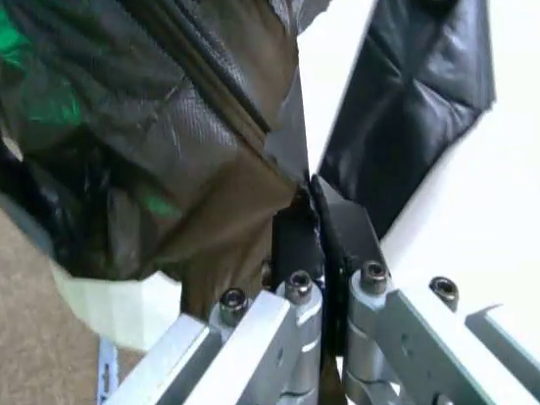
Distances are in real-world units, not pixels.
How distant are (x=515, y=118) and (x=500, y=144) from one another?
0.024 meters

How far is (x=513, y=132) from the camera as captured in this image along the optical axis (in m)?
0.309

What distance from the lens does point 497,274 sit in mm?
301

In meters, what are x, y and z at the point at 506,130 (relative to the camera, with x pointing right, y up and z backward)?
(0.240, 0.054, -0.311)

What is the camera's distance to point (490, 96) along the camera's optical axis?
32.1cm

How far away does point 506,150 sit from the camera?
309 millimetres

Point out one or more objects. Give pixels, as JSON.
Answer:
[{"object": "garbage bag", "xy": [166, 104]}, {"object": "trash bin", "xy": [117, 300]}]

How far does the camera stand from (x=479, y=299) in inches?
12.08

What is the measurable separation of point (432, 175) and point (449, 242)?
5.7 cm

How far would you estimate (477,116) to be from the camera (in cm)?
32.6

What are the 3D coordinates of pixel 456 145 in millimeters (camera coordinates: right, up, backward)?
(200, 46, -333)

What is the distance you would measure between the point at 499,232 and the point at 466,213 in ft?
0.102

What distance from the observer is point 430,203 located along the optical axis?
13.29 inches

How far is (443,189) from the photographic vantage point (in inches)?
13.12

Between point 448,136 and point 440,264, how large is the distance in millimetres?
101
